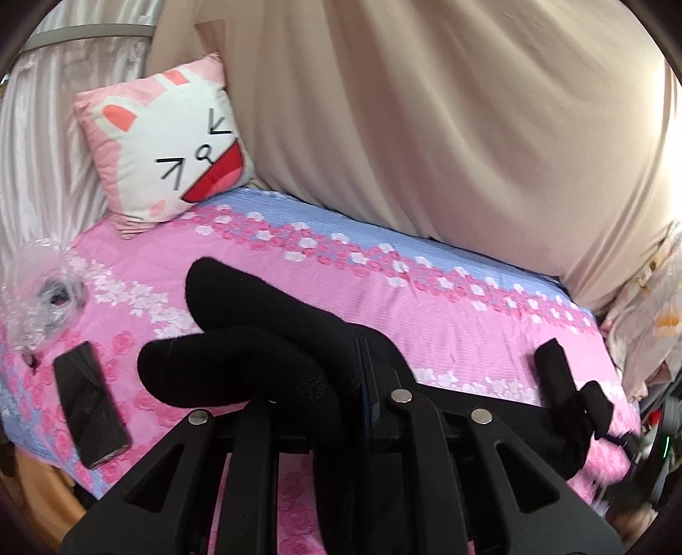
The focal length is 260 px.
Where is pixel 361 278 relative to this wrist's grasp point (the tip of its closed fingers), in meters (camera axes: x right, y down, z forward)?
(0.039, -0.034, 0.331)

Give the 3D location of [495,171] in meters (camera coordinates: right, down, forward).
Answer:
(0.298, -0.203, 0.406)

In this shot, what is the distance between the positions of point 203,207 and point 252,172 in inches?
6.04

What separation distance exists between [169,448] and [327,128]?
1.772 ft

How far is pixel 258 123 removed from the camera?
0.49 metres

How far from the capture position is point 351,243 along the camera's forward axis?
0.55 m

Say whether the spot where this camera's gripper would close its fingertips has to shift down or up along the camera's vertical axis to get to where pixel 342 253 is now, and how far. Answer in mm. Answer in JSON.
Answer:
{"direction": "up", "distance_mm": 82}

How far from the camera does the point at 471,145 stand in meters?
0.39

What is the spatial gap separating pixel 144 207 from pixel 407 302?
0.53m

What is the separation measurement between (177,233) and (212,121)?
0.24 m

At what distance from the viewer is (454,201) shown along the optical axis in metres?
0.48

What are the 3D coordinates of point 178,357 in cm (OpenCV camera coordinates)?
(-5.3, 2.7, 7.2)

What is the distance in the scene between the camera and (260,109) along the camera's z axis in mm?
466

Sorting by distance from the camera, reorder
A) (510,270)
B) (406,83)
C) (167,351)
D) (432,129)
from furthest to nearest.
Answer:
(510,270), (432,129), (406,83), (167,351)

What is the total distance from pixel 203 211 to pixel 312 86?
35.0 centimetres

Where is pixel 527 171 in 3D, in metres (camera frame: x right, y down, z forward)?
(0.368, -0.207, 0.382)

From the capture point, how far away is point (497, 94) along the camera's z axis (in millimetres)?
303

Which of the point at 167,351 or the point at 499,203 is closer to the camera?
the point at 167,351

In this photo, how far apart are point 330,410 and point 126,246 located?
505 millimetres

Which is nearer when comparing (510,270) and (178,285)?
(178,285)

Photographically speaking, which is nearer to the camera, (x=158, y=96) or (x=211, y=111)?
(x=158, y=96)

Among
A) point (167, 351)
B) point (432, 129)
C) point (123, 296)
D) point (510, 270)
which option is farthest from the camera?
point (510, 270)

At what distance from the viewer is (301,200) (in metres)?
0.63

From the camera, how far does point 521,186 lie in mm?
408

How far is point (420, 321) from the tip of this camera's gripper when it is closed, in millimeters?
310

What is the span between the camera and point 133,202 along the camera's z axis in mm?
367

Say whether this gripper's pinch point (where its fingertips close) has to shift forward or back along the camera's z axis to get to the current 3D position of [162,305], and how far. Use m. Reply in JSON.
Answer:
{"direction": "forward", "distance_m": 0.172}
